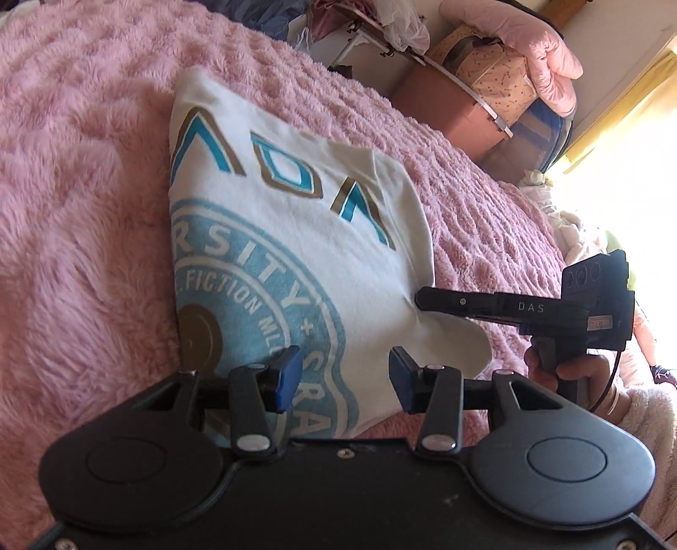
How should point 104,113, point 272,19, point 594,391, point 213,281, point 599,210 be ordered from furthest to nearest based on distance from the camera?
point 599,210, point 272,19, point 594,391, point 104,113, point 213,281

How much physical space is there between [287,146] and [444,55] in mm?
1498

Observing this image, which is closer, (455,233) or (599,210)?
(455,233)

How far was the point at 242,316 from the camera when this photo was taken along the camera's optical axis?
14.6cm

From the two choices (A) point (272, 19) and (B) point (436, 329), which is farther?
(A) point (272, 19)

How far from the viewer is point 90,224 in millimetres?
130

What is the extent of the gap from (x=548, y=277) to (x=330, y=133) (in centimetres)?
70.1

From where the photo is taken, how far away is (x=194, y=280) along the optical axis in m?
0.14

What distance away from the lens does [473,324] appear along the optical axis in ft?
0.85

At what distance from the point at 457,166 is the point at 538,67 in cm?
79.5

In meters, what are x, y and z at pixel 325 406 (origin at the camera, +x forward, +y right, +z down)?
(0.150, -0.012, 0.066)

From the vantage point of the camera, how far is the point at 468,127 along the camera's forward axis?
4.298ft

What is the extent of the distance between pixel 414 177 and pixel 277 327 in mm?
421

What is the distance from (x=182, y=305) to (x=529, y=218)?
4.588ft

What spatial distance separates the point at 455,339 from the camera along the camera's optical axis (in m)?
0.25

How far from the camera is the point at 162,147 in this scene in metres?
0.20

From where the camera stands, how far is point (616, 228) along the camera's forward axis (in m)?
1.23

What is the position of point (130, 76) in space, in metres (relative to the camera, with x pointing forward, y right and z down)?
(0.214, -0.223, -0.203)

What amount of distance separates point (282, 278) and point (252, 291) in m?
0.02

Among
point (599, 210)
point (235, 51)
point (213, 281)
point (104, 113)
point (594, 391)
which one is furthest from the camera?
point (599, 210)

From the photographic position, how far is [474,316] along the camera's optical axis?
0.734 ft

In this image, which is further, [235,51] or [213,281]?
[235,51]

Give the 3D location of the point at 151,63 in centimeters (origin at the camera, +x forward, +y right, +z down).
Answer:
(24.5, -22.4, -24.1)
